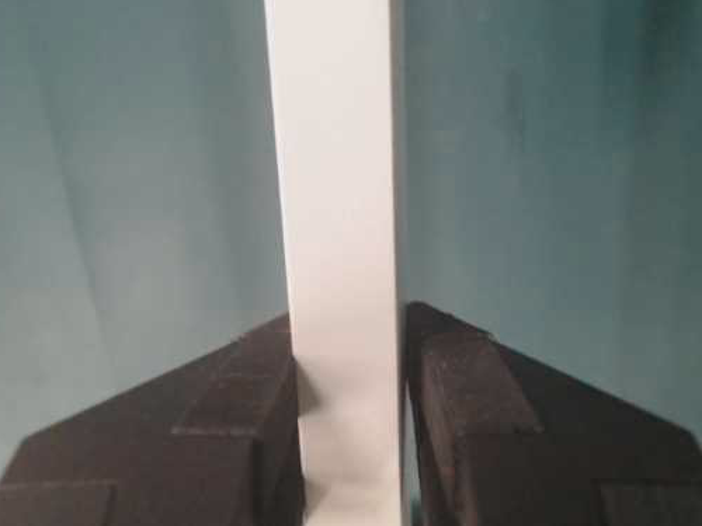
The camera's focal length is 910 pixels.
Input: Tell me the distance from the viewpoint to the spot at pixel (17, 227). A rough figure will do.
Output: approx. 44 cm
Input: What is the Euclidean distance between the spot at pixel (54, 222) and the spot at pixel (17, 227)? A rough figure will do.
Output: approx. 2 cm
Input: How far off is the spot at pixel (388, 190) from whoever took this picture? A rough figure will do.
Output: approx. 12 cm
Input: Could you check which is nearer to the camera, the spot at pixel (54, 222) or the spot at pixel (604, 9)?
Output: the spot at pixel (604, 9)
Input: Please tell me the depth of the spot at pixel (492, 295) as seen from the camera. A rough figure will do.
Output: approx. 42 cm
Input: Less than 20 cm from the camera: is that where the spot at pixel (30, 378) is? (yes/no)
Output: no
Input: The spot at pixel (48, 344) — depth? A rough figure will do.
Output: approx. 47 cm
